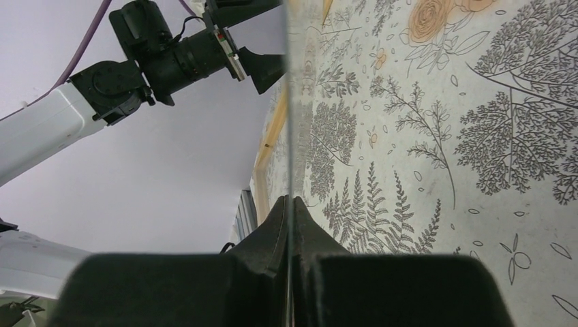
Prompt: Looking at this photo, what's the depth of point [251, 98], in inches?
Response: 24.4in

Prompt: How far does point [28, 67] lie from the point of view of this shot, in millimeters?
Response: 500mm

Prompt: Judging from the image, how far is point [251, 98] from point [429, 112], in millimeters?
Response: 481mm

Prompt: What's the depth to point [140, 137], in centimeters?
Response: 59.4cm

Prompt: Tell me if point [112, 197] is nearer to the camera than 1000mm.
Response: Yes

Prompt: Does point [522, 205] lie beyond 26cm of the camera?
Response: No

